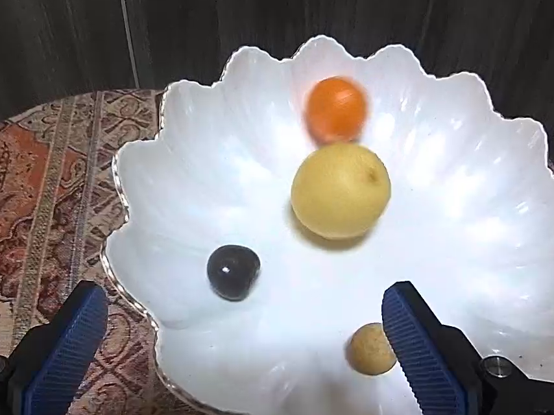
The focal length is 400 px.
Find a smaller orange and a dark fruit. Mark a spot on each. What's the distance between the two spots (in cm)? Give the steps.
Smaller orange: pixel (337, 105), depth ≈ 27.2 cm
Dark fruit: pixel (233, 266), depth ≈ 20.4 cm
Offset across the image ≈ 12.0 cm
Depth offset = 27.2 - 20.4 = 6.8 cm
Straight-line distance = sqrt(offset across the image^2 + depth offset^2) = sqrt(12.0^2 + 6.8^2) = 13.8 cm
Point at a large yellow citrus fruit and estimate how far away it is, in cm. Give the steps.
Location: (340, 187)
Opposite edges: (317, 233), (364, 147)
Size in pixels = sqrt((364 - 317)^2 + (233 - 147)^2) = 98 px
Physical size ≈ 5.5 cm
Depth = focal length * physical size / size in pixels = 400 * 5.5 / 98 = 22.4 cm
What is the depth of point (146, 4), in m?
0.409
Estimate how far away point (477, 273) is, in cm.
22.1
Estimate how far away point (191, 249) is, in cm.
22.2
